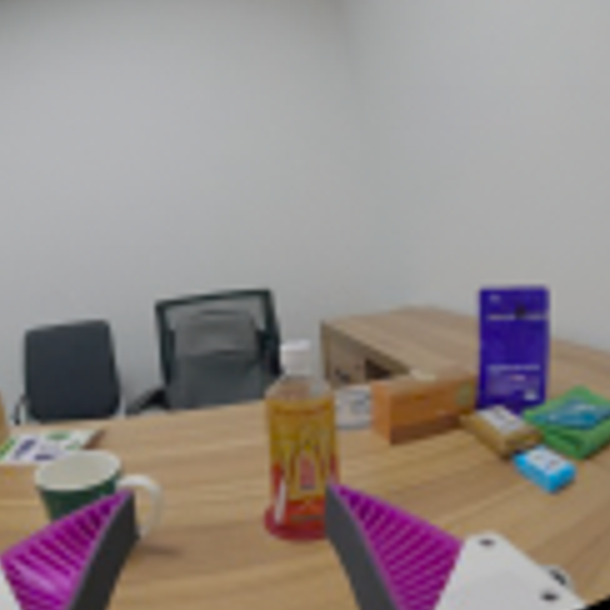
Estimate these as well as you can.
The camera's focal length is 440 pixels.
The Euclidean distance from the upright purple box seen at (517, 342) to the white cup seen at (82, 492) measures 24.0 inches.
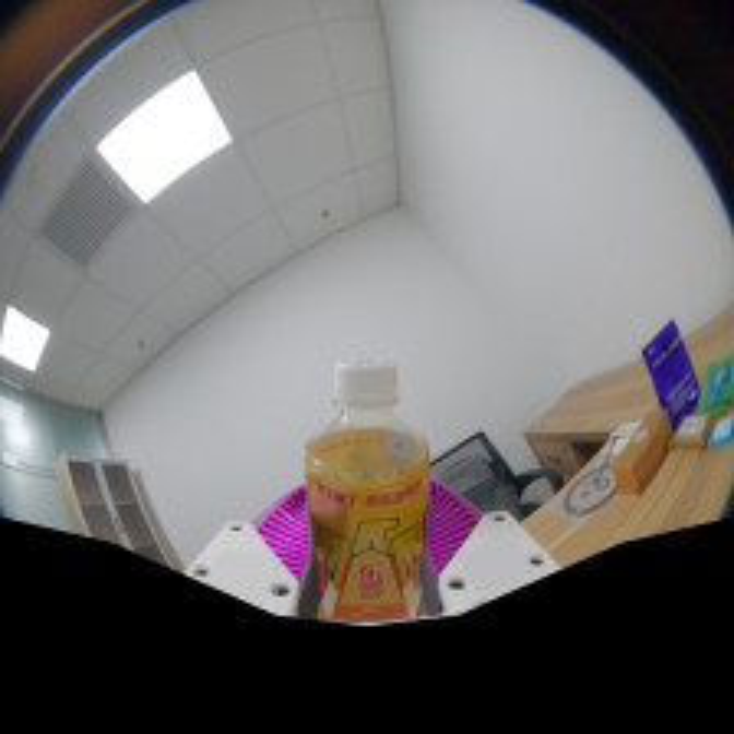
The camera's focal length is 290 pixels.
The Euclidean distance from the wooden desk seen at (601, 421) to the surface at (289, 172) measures 74.1 inches.
